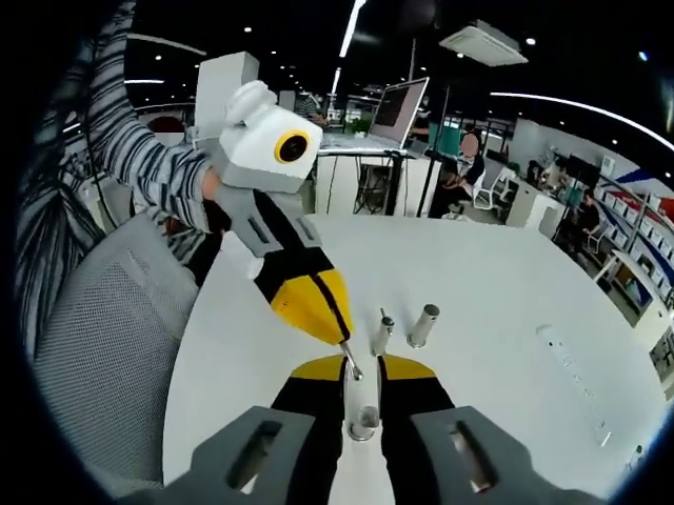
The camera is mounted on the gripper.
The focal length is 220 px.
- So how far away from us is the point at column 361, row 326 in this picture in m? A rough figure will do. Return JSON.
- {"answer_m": 0.3}
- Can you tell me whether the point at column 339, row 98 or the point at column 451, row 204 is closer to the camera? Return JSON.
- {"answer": "point at column 451, row 204"}
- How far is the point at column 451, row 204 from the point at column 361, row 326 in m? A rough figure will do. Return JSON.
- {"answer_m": 2.3}
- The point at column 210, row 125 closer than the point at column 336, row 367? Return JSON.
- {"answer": false}
